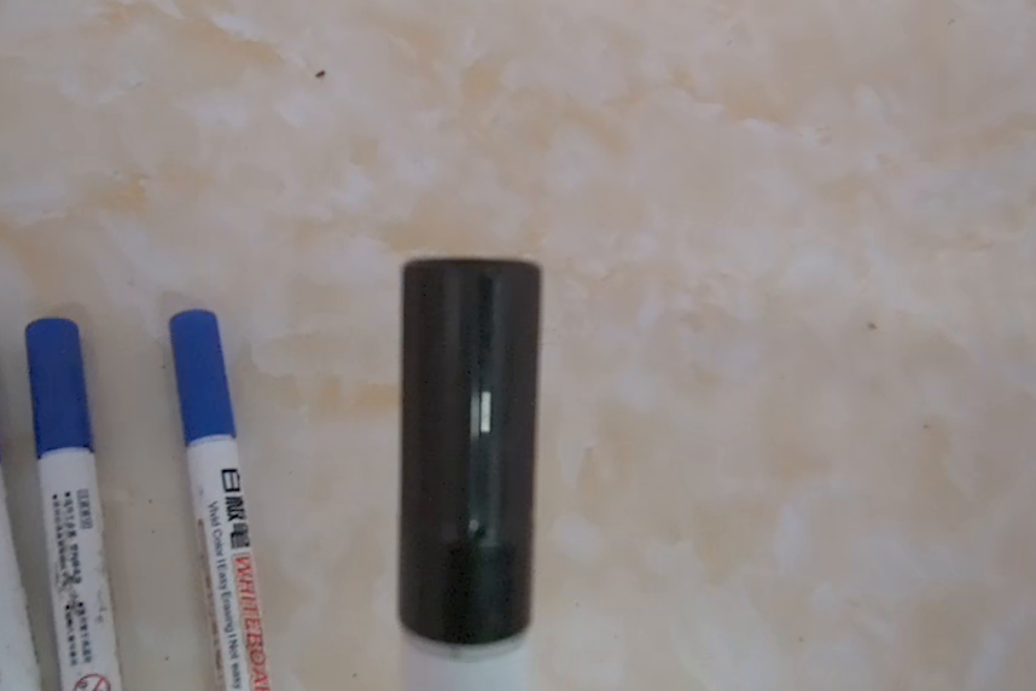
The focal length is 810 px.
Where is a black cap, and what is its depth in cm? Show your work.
Pixel: (472, 303)
Edges: (464, 644), (472, 260)
Apparent span = √((472 - 464)² + (644 - 260)²) = 384 px
True span ≈ 3.4 cm
Distance = focal length × true span / apparent span = 810 × 3.4 / 384 = 7.2 cm
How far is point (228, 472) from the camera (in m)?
0.217
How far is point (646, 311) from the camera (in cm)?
27.9
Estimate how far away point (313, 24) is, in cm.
27.3
